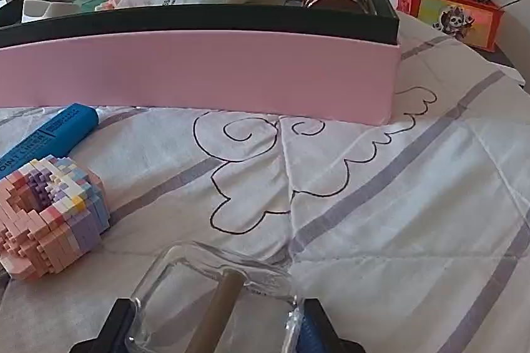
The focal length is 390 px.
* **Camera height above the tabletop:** 0.112 metres
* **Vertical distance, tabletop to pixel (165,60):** 0.026 metres
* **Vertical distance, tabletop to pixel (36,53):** 0.037 metres
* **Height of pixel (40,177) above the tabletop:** 0.018 metres
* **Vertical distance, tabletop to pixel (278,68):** 0.024 metres
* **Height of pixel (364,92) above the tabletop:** 0.016 metres
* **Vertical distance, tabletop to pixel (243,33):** 0.042 metres
